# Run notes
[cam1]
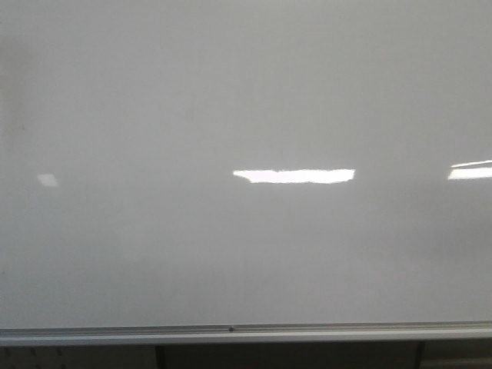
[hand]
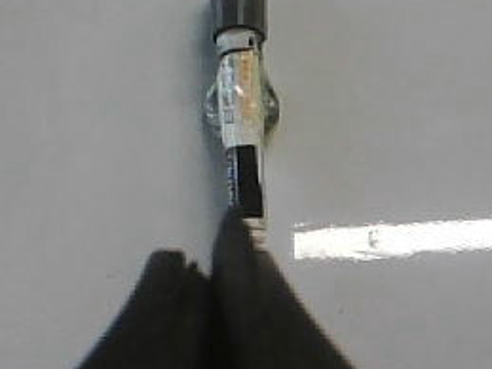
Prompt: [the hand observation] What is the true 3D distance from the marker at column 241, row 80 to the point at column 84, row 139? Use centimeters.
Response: 7.0

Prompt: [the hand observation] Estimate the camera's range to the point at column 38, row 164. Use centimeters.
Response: 37.9

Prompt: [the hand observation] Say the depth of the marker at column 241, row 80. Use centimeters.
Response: 36.8

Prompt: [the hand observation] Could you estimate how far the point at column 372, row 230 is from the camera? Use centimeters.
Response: 37.8

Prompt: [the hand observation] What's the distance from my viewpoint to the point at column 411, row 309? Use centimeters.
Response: 37.3

